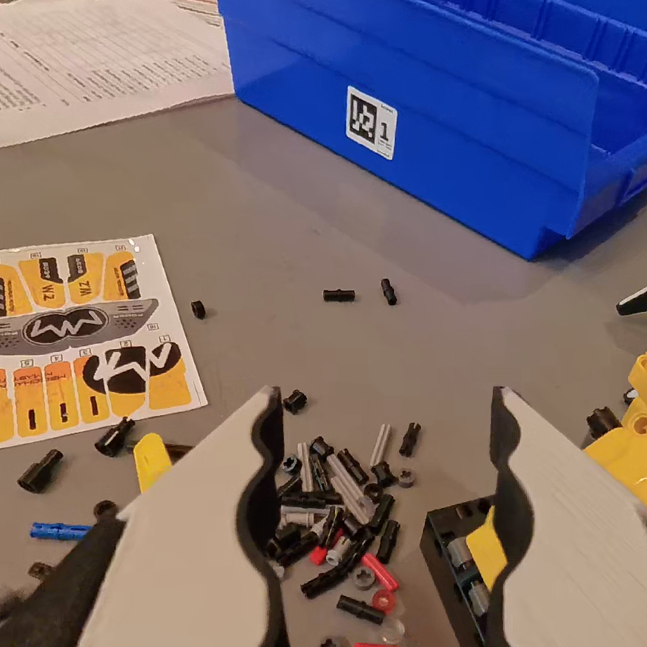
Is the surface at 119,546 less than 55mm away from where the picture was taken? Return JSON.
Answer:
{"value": false}
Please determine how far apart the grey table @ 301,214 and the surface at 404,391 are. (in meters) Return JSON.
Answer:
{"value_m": 0.151}
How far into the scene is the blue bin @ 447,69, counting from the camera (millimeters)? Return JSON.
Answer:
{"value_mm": 326}
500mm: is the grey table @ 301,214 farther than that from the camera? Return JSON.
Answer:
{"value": false}
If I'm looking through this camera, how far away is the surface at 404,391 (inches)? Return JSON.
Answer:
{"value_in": 10.0}
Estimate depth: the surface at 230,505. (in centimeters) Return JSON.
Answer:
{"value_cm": 9.3}
